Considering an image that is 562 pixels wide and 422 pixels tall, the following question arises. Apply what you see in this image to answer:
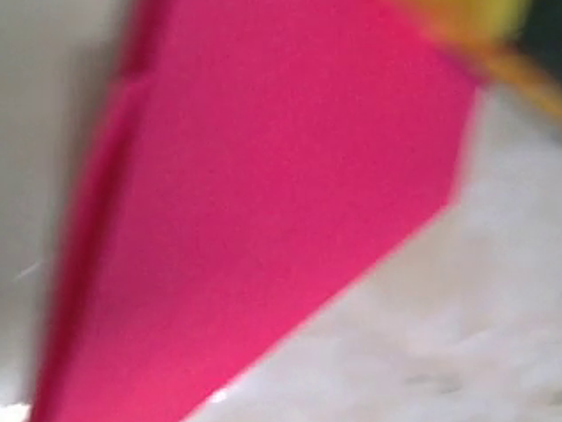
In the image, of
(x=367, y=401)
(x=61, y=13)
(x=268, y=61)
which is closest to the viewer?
(x=61, y=13)

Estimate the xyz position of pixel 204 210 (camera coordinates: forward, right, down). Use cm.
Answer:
(13.3, -1.4, 0.0)

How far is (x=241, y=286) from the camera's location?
0.464ft

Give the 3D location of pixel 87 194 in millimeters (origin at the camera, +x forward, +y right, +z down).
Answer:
(121, -33, -3)

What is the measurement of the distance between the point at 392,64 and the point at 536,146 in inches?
2.43

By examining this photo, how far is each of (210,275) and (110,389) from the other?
1.13 inches

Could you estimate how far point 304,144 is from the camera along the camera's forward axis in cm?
14.4

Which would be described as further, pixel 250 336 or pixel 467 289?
pixel 467 289

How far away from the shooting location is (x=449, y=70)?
0.17 metres

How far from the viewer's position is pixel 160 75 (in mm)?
122

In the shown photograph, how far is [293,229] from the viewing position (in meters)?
0.15

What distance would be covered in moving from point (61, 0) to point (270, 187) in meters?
0.05

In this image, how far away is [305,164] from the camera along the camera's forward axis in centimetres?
14.5

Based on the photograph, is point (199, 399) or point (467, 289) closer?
point (199, 399)

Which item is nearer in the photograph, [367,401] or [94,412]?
[94,412]

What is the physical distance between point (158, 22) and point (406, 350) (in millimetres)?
102

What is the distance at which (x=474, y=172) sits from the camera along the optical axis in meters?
0.18

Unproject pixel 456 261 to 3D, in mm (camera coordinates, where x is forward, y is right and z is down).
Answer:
(183, 46, 13)

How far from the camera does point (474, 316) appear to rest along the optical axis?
7.54 inches

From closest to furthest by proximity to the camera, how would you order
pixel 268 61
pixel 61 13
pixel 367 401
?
1. pixel 61 13
2. pixel 268 61
3. pixel 367 401

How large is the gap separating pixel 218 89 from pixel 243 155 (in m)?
0.01

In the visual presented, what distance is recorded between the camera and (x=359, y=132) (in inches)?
6.02

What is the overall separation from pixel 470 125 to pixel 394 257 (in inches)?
1.50
